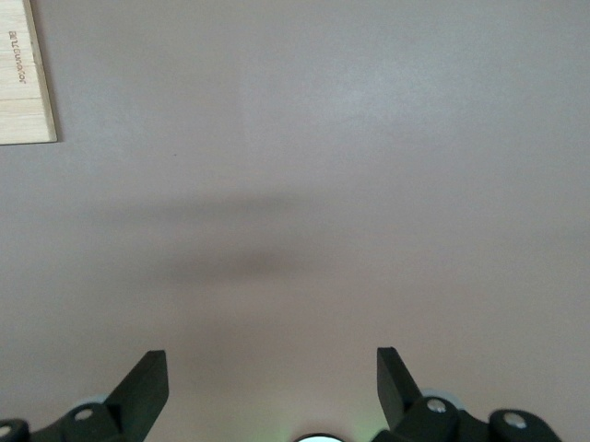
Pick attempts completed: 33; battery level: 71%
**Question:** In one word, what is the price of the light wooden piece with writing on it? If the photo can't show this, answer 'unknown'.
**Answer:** Unknown

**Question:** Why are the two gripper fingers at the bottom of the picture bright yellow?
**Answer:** They aren't yellow; they're black.

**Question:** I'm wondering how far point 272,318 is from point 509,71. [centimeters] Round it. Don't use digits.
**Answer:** Fifty-two centimetres

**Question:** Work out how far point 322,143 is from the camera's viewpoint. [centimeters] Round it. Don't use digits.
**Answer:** Fifty-three centimetres

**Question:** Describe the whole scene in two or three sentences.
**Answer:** A wrist or gripper camera looks at a mostly bare, smooth greyish surface with soft shadows and faint reflections. Part of a pale wooden piece with small lettering shows in the top left corner. Two black gripper fingers reach in from the bottom edge, with a bright rounded shape between them.

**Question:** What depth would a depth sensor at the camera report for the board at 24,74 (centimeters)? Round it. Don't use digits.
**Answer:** Fifty-two centimetres

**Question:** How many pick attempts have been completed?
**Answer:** 33 pick attempts

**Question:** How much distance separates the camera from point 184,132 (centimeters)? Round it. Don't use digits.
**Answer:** Fifty-four centimetres

